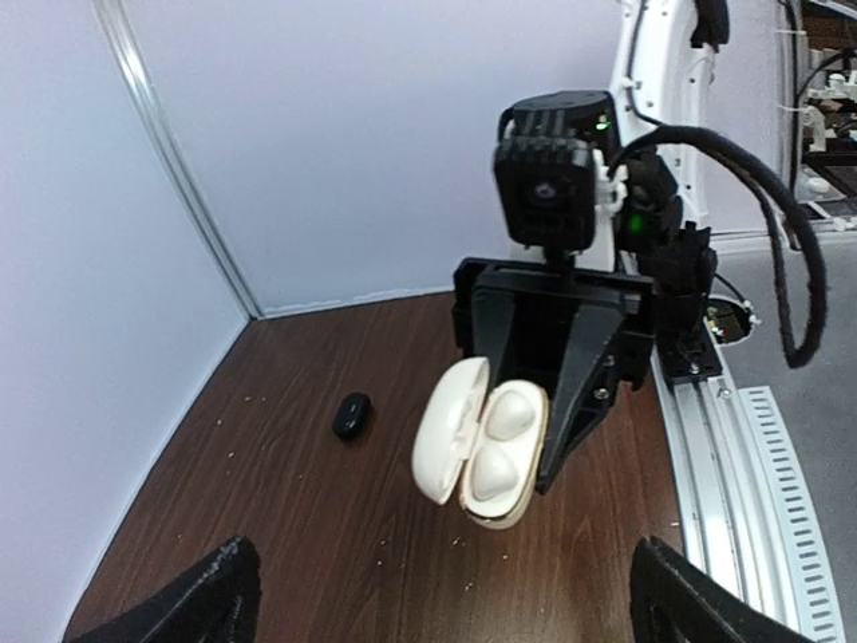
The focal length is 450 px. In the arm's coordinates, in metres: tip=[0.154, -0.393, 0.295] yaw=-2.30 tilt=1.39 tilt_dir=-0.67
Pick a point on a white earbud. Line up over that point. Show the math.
White earbud: pixel (510, 418)
Spot straight below the gripper: below the image
Error right in the image: about 0.017 m
Error up in the image: about 0.062 m
Image right, in the arm's axes = (cos(yaw), sin(yaw)) = (cos(-2.30), sin(-2.30)) = (-0.666, -0.746)
Image up, in the arm's axes = (-sin(yaw), cos(yaw)) = (0.746, -0.666)
Move = error right * image right + error up * image up = 0.017 * (-0.666, -0.746) + 0.062 * (0.746, -0.666) = (0.035, -0.054) m
New position = tip + move = (0.154, -0.393) + (0.035, -0.054) = (0.189, -0.447) m
Distance to move = sqrt(0.035^2 + (-0.054)^2) = 0.064 m
Lined up already (within 0.02 m)? 0.064 >= 0.02, so no
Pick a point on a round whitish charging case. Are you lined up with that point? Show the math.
Round whitish charging case: pixel (492, 438)
Spot straight below the gripper: below the image
Error right in the image: about 0.009 m
Error up in the image: about 0.059 m
Image right, in the arm's axes = (cos(yaw), sin(yaw)) = (cos(-2.30), sin(-2.30)) = (-0.666, -0.746)
Image up, in the arm's axes = (-sin(yaw), cos(yaw)) = (0.746, -0.666)
Move = error right * image right + error up * image up = 0.009 * (-0.666, -0.746) + 0.059 * (0.746, -0.666) = (0.038, -0.046) m
New position = tip + move = (0.154, -0.393) + (0.038, -0.046) = (0.192, -0.439) m
Distance to move = sqrt(0.038^2 + (-0.046)^2) = 0.060 m
Lined up (within 0.02 m)? 0.060 >= 0.02, so no
